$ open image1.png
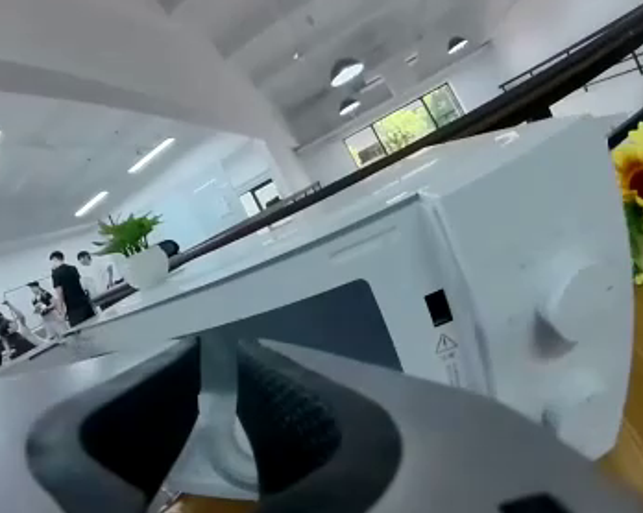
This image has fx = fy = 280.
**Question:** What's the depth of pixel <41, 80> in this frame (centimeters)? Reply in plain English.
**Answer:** Around 69.5 cm.

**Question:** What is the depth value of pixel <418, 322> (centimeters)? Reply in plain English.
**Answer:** Approximately 17.5 cm.

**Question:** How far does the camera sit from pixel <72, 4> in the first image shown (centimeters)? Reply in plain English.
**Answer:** Its depth is about 83.4 cm.

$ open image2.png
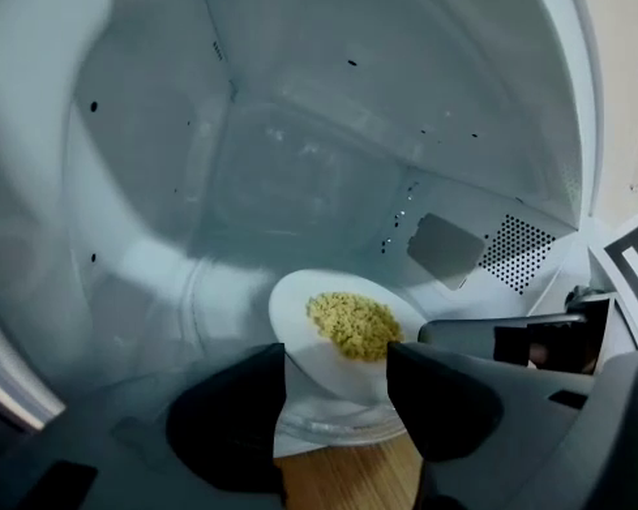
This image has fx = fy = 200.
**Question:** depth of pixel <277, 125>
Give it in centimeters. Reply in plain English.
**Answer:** Approximately 22.1 cm.

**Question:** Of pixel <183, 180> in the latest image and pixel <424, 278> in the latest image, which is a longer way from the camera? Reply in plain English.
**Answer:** It's pixel <424, 278> in the latest image.

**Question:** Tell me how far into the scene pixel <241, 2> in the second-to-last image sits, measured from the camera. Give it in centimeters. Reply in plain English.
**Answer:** Somewhere near 258.9 cm.

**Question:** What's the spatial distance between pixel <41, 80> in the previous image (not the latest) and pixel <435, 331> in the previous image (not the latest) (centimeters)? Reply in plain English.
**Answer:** I get 169.3 cm.

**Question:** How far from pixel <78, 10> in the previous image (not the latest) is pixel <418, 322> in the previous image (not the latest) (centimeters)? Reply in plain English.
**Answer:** Just about 235.1 cm.

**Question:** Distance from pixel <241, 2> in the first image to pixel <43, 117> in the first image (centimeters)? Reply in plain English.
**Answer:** Best guess: 316.7 cm.

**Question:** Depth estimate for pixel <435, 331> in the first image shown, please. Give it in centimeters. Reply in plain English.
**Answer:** Roughly 17.6 cm.

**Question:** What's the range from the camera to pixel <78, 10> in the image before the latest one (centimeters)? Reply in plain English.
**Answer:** It's roughly 88.1 cm from the lens.

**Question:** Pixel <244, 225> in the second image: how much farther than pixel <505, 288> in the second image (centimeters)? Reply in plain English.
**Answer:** The gap is 12.6 cm.

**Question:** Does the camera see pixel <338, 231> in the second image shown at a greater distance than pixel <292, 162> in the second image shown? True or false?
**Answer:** True

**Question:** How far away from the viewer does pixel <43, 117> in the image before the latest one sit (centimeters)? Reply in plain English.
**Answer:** Its depth is about 209.7 cm.

